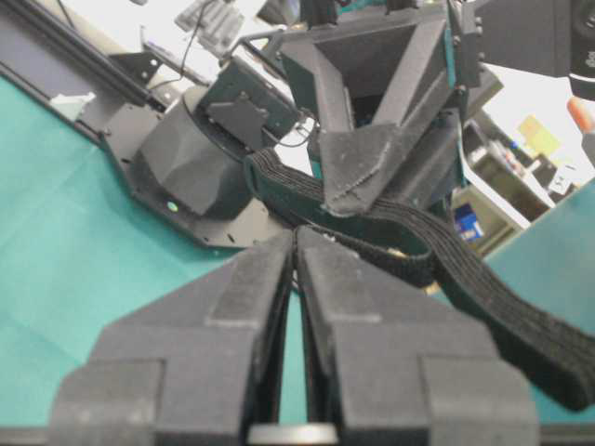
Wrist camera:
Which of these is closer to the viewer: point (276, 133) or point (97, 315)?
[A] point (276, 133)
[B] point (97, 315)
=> B
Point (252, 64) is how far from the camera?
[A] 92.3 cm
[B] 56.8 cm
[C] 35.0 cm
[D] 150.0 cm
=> B
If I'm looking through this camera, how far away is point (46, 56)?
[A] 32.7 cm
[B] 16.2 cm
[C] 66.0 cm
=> C
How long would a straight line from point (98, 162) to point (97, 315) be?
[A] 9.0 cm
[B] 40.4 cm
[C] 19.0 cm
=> C
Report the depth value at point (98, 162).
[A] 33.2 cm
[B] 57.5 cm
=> B
